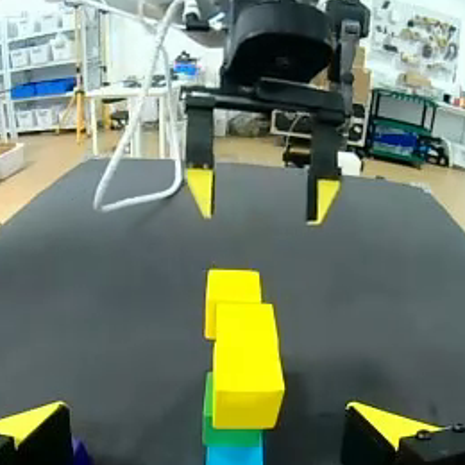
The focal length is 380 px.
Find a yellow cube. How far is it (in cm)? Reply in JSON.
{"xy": [247, 365], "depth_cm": 16.5}
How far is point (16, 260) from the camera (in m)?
0.393
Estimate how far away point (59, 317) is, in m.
0.316
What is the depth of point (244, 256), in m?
0.412
